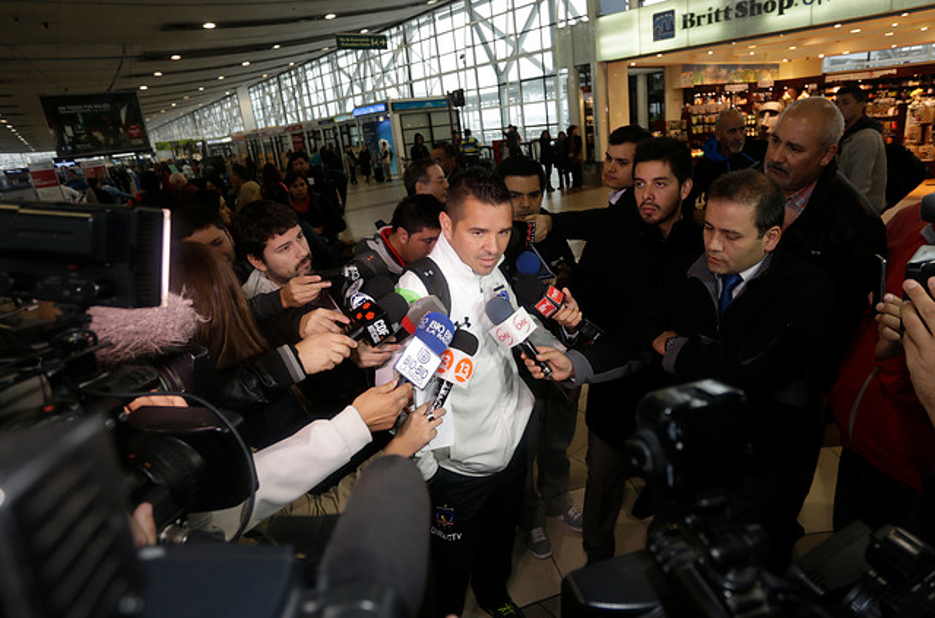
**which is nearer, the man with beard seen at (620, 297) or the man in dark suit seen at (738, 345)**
man in dark suit

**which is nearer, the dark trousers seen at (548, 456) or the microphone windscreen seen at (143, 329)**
microphone windscreen

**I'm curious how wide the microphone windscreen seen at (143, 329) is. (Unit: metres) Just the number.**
0.097

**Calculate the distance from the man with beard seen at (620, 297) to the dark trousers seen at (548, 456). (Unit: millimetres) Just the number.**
759

